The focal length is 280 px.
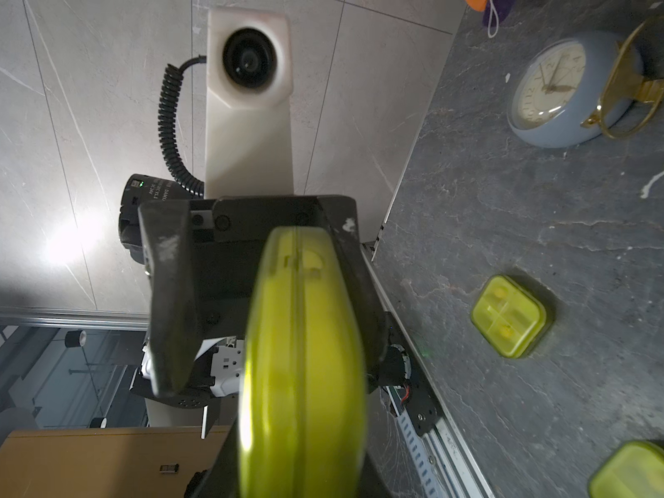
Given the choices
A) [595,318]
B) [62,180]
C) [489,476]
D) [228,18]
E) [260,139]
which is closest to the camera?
[228,18]

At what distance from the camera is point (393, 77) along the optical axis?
0.57m

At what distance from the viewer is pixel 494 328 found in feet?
1.13

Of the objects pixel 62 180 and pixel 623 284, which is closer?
pixel 623 284

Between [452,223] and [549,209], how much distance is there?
0.14 meters

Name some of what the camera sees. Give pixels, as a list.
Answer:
- yellow-green pillbox [302,344]

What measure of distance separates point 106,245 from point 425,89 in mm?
764

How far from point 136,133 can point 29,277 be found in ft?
1.45

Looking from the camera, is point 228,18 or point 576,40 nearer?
point 228,18

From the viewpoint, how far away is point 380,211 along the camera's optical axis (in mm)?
714

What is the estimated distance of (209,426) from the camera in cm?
7.4

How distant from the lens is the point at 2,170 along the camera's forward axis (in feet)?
1.53

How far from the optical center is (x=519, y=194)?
1.163ft

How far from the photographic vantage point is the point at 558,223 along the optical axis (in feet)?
1.03

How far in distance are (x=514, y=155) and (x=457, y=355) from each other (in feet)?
0.84

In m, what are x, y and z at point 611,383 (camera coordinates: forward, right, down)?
(0.265, 0.232, 0.105)

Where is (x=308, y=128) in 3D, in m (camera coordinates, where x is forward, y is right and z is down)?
(0.576, -0.054, -0.233)

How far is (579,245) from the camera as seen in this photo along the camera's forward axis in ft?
0.97
